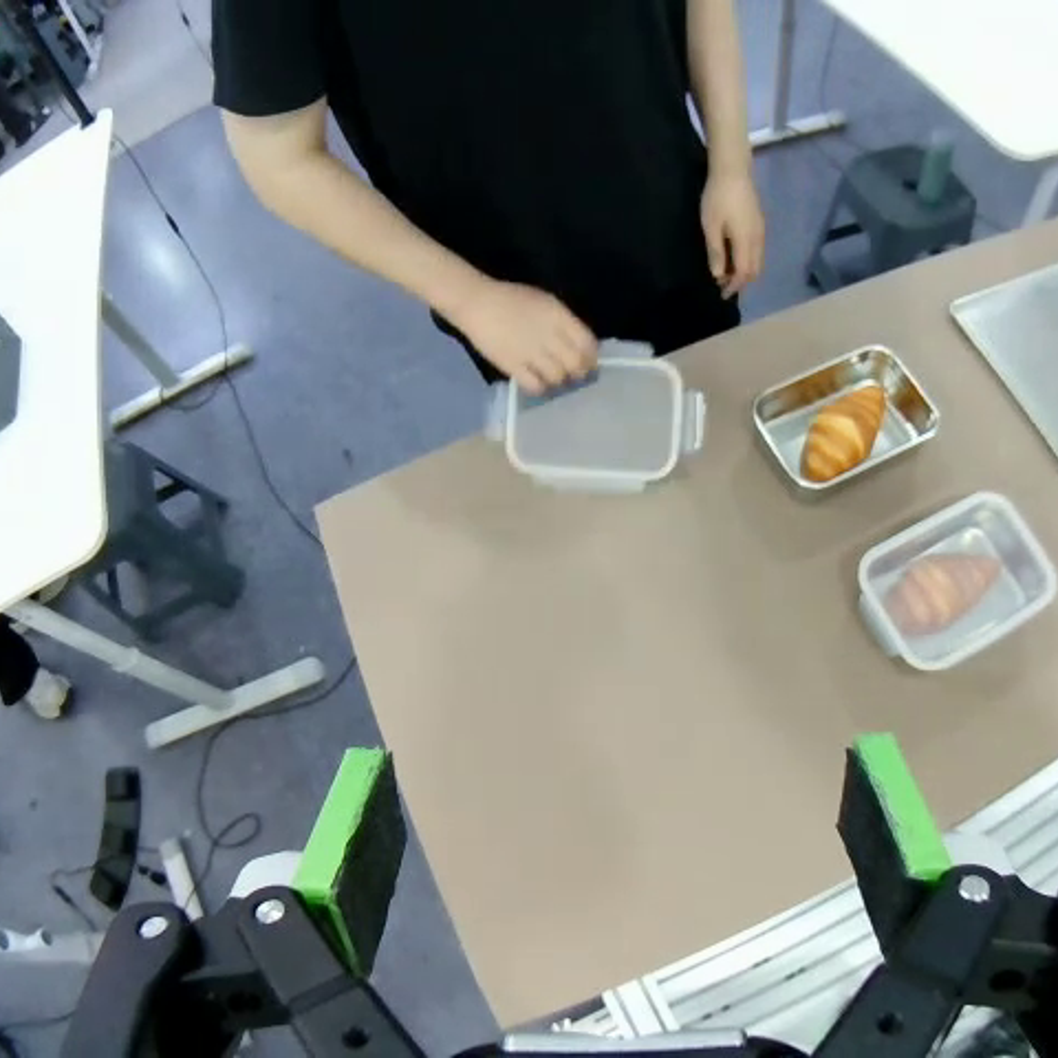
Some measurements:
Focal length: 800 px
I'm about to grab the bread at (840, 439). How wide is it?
6.6 cm
